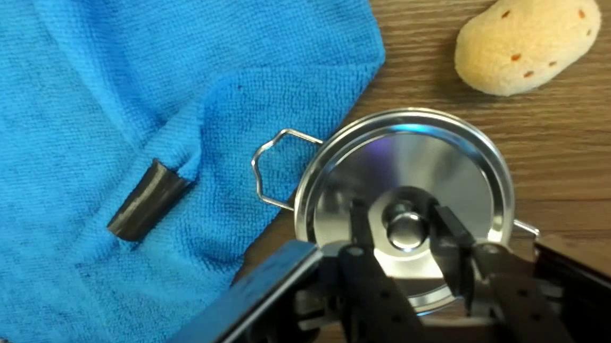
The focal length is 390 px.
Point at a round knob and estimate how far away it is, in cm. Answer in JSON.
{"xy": [406, 232], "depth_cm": 17.0}
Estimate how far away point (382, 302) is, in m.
0.097
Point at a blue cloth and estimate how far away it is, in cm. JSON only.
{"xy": [132, 79], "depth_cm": 18.1}
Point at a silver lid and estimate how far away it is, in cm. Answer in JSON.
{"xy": [452, 175], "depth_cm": 17.3}
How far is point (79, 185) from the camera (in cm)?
20.1
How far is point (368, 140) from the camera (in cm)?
17.0
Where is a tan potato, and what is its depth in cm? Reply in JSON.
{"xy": [527, 48], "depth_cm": 15.3}
